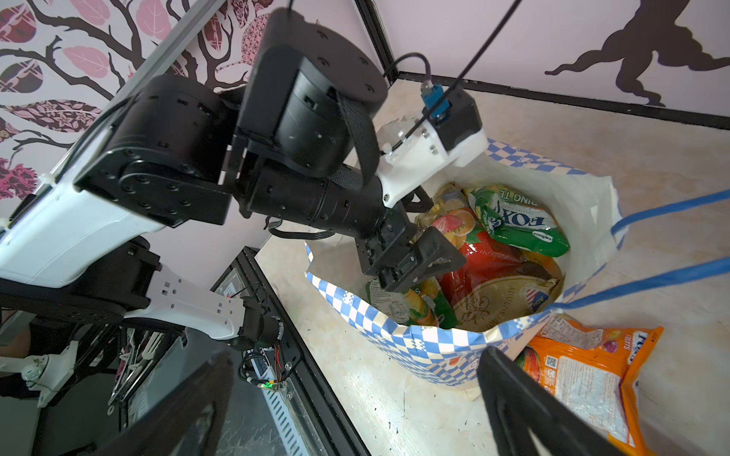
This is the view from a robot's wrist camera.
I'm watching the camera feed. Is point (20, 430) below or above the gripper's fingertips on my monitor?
Below.

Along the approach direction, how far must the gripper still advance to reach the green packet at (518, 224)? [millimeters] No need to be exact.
237 millimeters.

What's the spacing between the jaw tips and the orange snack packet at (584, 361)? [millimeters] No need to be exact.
353 millimeters.

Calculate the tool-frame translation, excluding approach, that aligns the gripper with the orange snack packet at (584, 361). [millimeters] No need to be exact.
267 millimeters to the right, then 186 millimeters down.

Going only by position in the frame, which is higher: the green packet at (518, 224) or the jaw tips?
The green packet at (518, 224).

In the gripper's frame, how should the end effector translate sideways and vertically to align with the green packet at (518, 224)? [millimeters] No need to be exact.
212 millimeters to the right, then 67 millimeters down.

